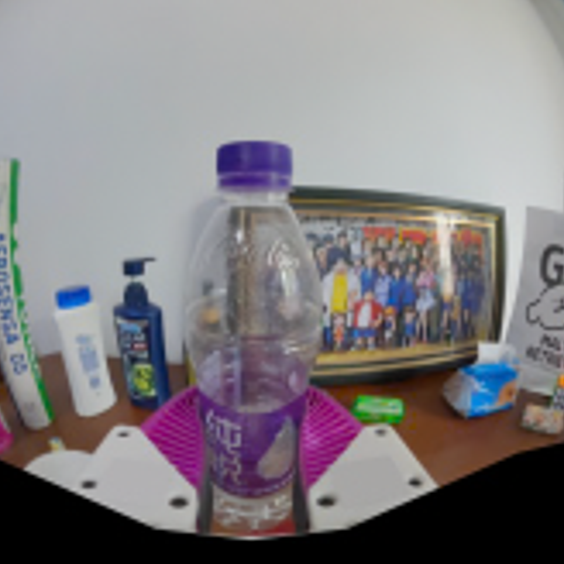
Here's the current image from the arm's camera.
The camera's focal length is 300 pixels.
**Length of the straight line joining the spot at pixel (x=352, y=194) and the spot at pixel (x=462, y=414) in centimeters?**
41.8

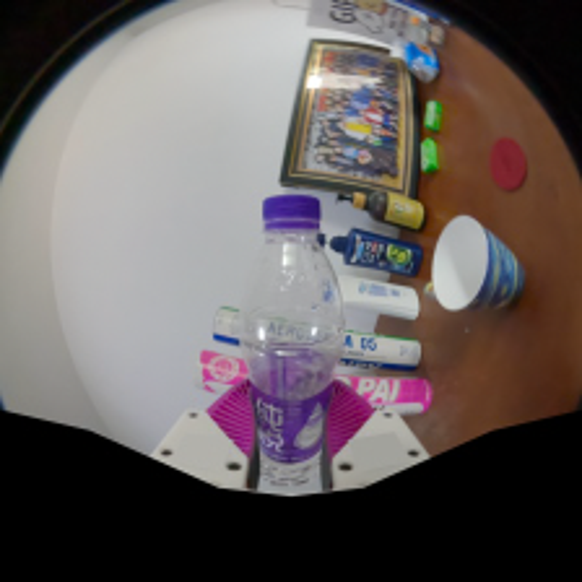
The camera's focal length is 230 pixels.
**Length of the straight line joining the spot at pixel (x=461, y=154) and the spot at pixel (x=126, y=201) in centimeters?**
95.7

